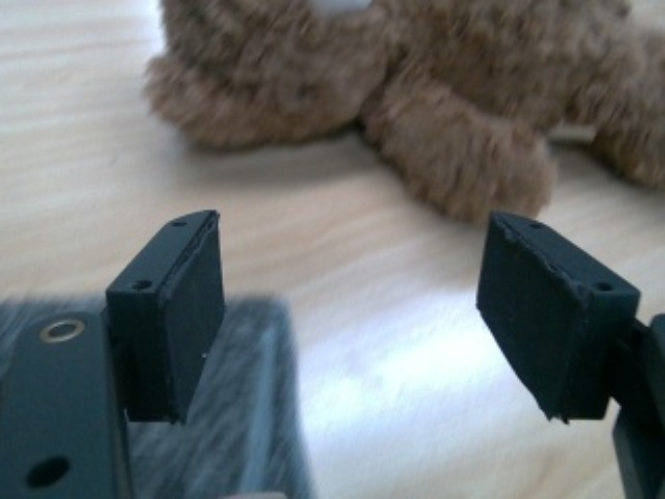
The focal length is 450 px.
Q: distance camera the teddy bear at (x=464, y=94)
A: Roughly 23.9 centimeters from the viewpoint.
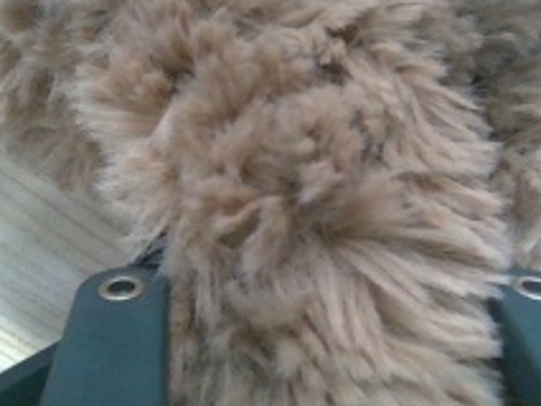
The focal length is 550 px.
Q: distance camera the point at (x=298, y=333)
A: Roughly 6.8 centimeters from the viewpoint.
